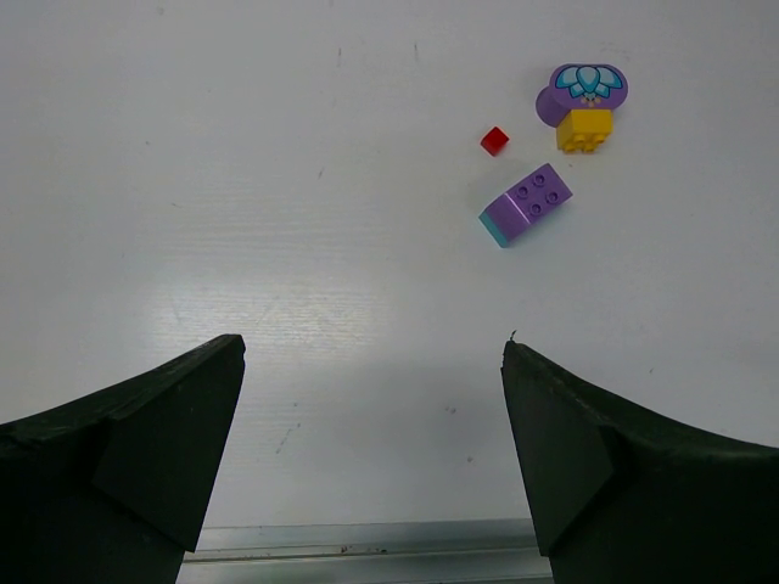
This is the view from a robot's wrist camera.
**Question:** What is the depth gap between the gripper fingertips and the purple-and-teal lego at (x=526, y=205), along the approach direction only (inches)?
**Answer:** 7.5 in

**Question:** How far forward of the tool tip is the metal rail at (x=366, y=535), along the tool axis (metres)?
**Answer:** 0.005 m

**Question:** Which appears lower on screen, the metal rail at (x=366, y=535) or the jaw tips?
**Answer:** the metal rail at (x=366, y=535)

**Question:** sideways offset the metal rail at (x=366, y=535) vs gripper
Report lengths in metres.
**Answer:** left 0.011 m

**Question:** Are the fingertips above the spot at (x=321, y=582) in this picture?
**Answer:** yes

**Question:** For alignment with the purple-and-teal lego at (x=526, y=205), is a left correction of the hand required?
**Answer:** no

